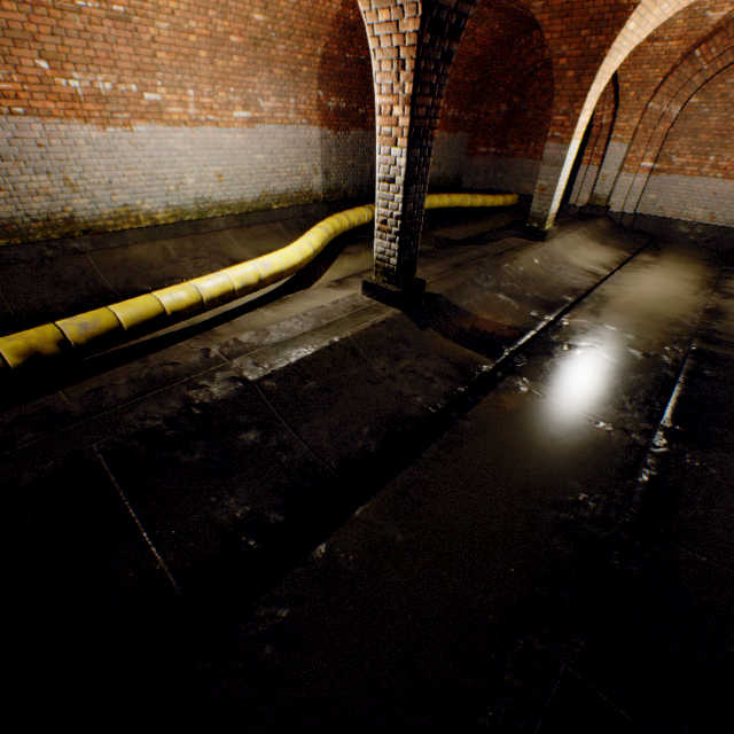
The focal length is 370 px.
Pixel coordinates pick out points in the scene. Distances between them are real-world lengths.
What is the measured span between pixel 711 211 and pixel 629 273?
4.37m

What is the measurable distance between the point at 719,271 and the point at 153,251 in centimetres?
1189

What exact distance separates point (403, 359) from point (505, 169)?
12.0 meters

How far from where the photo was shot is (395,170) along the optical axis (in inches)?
162

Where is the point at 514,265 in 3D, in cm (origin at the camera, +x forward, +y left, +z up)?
(670, -269, 185)

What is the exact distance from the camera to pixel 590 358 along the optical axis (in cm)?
489

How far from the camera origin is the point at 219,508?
8.63ft

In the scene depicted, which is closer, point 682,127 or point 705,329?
point 705,329

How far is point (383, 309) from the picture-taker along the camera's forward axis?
479 centimetres

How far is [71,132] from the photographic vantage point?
18.3 feet

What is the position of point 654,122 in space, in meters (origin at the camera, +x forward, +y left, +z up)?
(9.45, -7.40, 6.31)

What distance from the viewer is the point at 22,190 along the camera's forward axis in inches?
215

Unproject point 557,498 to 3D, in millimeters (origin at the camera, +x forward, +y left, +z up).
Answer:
(3016, -1569, -1079)

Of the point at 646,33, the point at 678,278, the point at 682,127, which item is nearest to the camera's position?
the point at 646,33

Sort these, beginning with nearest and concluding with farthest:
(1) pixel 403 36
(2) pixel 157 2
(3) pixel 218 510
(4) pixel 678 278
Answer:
1. (3) pixel 218 510
2. (1) pixel 403 36
3. (2) pixel 157 2
4. (4) pixel 678 278

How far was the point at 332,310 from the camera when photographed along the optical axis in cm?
470

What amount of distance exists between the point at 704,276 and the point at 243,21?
34.0 feet

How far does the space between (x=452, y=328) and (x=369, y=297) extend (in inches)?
47.3

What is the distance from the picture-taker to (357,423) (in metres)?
3.44

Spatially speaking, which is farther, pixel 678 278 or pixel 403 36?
pixel 678 278

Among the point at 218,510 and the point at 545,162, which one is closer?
the point at 218,510

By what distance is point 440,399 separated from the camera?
3828 mm

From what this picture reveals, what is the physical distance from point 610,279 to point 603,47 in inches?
155
